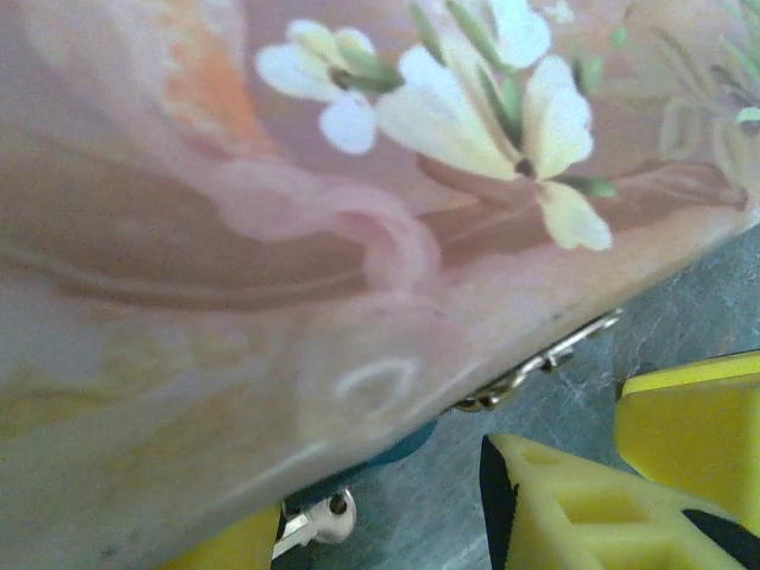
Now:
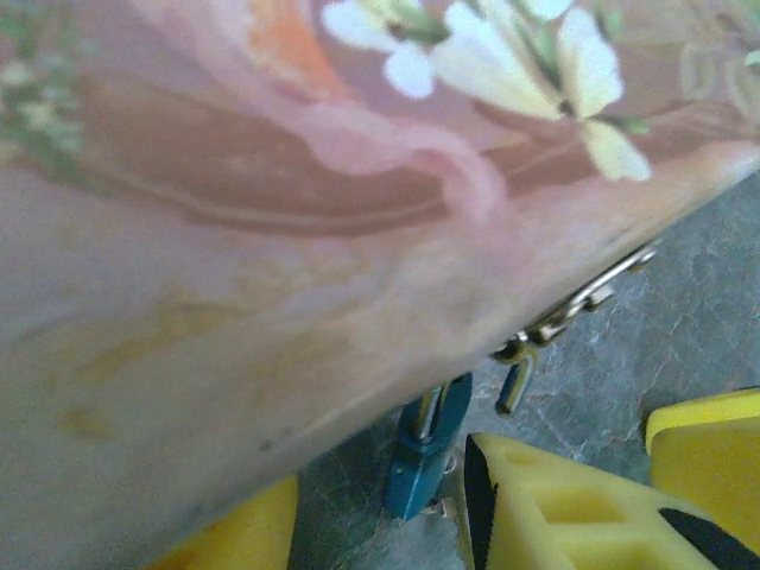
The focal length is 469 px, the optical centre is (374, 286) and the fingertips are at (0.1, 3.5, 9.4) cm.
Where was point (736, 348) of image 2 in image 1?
[732, 305]
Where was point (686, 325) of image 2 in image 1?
[685, 281]
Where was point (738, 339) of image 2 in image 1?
[734, 296]
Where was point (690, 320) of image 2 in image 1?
[687, 276]
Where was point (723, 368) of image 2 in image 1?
[719, 323]
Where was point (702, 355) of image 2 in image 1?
[698, 310]
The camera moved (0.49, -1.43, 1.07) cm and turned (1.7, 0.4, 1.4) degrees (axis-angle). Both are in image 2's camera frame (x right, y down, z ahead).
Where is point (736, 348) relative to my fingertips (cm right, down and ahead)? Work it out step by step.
Match in image 1: (732, 305)
Lens distortion: small
Without the rotation = (732, 305) rotated by (-1.7, -0.4, -1.4) degrees = (728, 310)
Parallax in y = 310 − 348 = -38 px
Pixels from centre = 310 − 286 = 24 px
Depth = (focal length × move down − pixels from centre × move ahead) ÷ parallax = (469 × (-1.43) − 24 × 1.07) ÷ (-38) = (-670.67 − 25.68) ÷ (-38) = -696.35 ÷ (-38) = 18.3 cm
Right of the camera ≈ 14.4 cm
Down from the camera ≈ 2.5 cm
From the fingertips = (right, down, depth) − fingertips = (14.4, 2.5, 18.3) − (0.1, 3.5, 9.4) = (14.3, -1.0, 8.9) cm
Between the fingers? no
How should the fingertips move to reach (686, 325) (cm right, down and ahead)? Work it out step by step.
Match in image 1: (685, 281)
Lens distortion: small
Without the rotation = (685, 281) rotated by (-1.7, -0.4, -1.4) degrees = (680, 287)
Parallax in y = 287 − 325 = -38 px
Pixels from centre = 287 − 286 = 1 px
Depth = (focal length × move down − pixels from centre × move ahead) ÷ parallax = (469 × (-1.43) − 1 × 1.07) ÷ (-38) = (-670.67 − 1.07) ÷ (-38) = -671.74 ÷ (-38) = 17.7 cm
Right of the camera ≈ 12.0 cm
Down from the camera ≈ 1.5 cm
From the fingertips = (right, down, depth) − fingertips = (12.0, 1.5, 17.7) − (0.1, 3.5, 9.4) = (11.9, -2.0, 8.3) cm
Between the fingers? no
